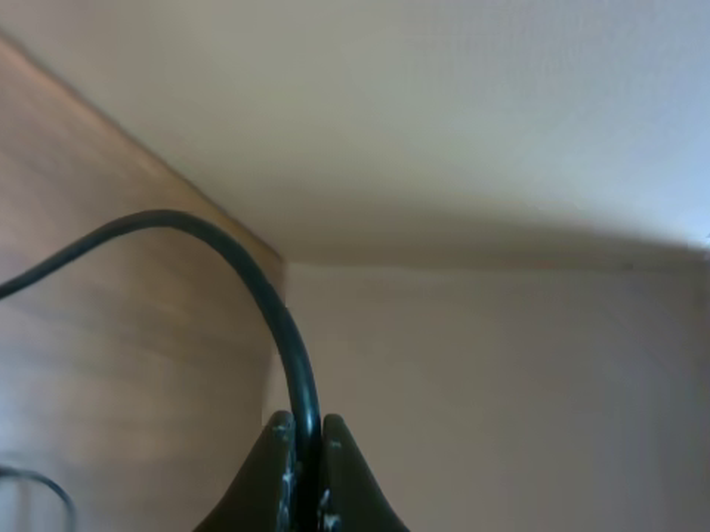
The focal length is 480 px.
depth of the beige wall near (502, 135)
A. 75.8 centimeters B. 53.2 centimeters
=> B
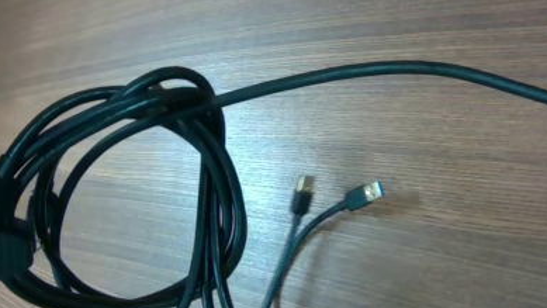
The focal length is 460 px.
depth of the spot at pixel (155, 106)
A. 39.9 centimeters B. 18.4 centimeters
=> B
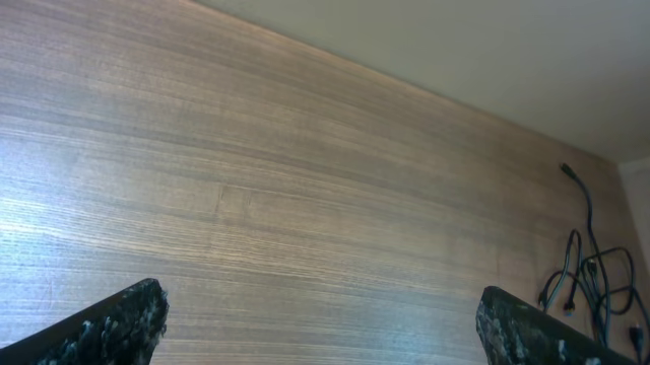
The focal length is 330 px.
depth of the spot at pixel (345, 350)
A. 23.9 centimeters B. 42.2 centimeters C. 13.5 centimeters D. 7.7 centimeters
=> B
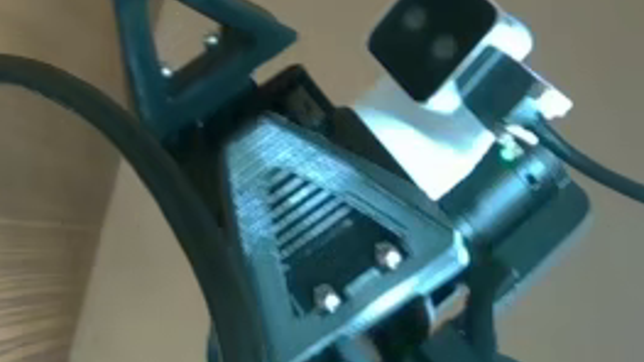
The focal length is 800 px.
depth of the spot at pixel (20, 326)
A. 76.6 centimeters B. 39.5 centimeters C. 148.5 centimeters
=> A
